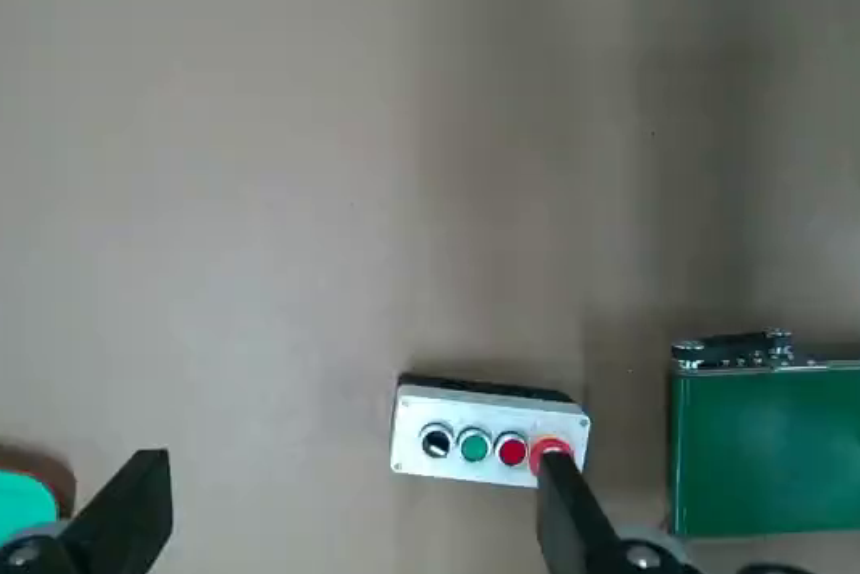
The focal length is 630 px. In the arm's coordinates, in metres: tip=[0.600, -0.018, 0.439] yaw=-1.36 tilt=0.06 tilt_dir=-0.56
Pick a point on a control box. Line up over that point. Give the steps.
Control box: pixel (491, 430)
Going straight down, the gripper lands at: (370, 275)
Gap right in the picture ≈ 0.105 m
Gap up in the picture ≈ -0.131 m
Picture right, in the arm's axes = (cos(yaw), sin(yaw)) = (cos(-1.36), sin(-1.36)) = (0.209, -0.978)
Picture up, in the arm's axes = (-sin(yaw), cos(yaw)) = (0.978, 0.209)
Move = gap right · picture right + gap up · picture up = 0.105 · (0.209, -0.978) + (-0.131) · (0.978, 0.209) = (-0.106, -0.130) m
New position = tip + move = (0.600, -0.018) + (-0.106, -0.130) = (0.494, -0.148) m
Length of the move = √((-0.106)² + (-0.130)²) = 0.168 m
Already lined up (within 0.02 m)? 0.168 ≥ 0.02, so no
